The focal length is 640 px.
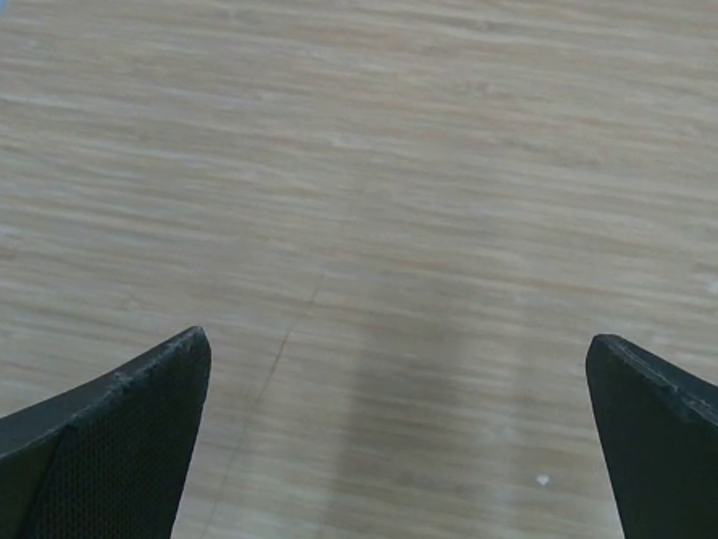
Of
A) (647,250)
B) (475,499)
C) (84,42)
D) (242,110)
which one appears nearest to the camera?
(475,499)

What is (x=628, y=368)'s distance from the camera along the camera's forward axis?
4.80 inches

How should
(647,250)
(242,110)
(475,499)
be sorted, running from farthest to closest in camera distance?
1. (242,110)
2. (647,250)
3. (475,499)

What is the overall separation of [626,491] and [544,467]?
0.091 meters

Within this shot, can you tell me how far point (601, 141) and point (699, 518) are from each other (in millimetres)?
191

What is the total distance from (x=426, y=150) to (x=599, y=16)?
0.339 ft

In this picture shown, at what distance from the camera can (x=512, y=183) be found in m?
0.251

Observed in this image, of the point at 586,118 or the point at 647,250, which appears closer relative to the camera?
the point at 647,250

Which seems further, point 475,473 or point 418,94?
point 418,94

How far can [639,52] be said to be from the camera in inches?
10.46

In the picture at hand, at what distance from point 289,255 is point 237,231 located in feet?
0.080

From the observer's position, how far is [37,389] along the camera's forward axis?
246 mm

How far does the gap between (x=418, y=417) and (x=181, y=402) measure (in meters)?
0.108

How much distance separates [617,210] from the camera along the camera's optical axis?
0.241 m

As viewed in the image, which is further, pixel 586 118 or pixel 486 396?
pixel 586 118

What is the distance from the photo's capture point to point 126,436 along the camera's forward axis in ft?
0.359

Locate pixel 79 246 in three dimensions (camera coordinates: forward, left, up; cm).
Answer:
(26.7, 11.2, 0.9)

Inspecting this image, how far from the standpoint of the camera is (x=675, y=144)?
248 mm

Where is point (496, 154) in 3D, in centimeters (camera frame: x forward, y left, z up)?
(25.7, -5.7, 4.7)

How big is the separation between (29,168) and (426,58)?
178 millimetres

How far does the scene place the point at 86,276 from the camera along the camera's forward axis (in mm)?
261

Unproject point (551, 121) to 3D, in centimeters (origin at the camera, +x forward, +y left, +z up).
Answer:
(25.9, -8.0, 6.2)

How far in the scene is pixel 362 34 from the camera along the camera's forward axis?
28.8 centimetres
